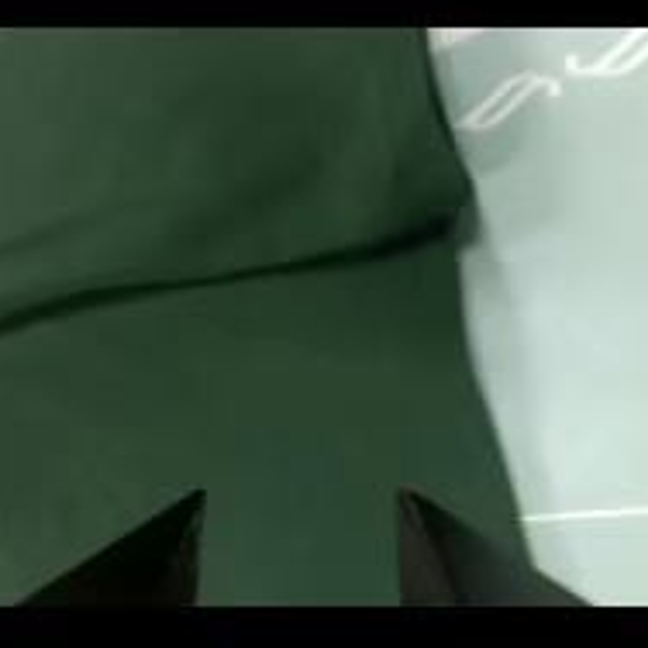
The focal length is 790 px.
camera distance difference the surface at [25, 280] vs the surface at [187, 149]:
5.2 cm
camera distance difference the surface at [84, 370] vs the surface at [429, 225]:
8.2 cm
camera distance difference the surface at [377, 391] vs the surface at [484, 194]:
3.6 cm
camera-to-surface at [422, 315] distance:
24.0 cm
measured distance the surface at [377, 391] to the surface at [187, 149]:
10.4 cm
